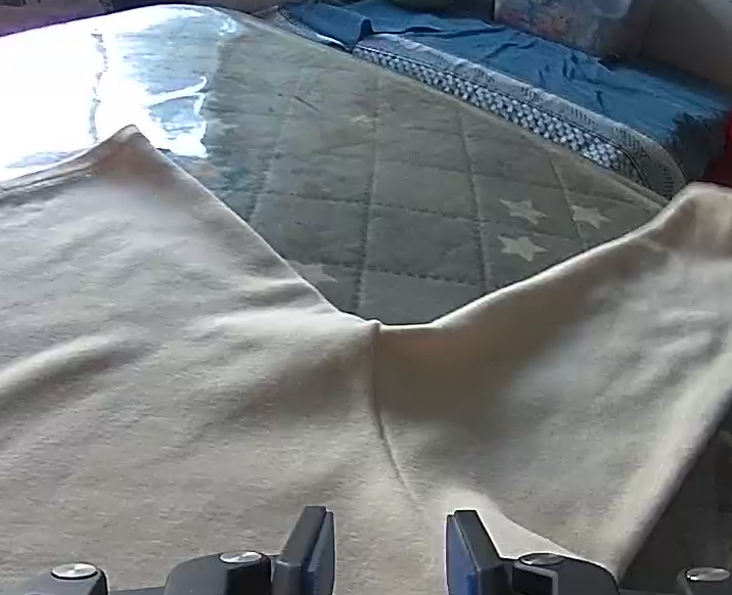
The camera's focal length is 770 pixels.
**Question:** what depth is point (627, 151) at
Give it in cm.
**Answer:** 138.1 centimeters.

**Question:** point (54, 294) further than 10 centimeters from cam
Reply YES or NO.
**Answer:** YES.

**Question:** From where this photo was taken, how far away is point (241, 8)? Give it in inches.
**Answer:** 75.9 inches.

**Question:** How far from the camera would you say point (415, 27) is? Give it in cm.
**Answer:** 183.7 centimeters.

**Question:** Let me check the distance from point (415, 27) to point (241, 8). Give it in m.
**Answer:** 0.476 meters.

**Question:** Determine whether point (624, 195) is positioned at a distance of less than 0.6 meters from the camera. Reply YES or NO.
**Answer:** YES.

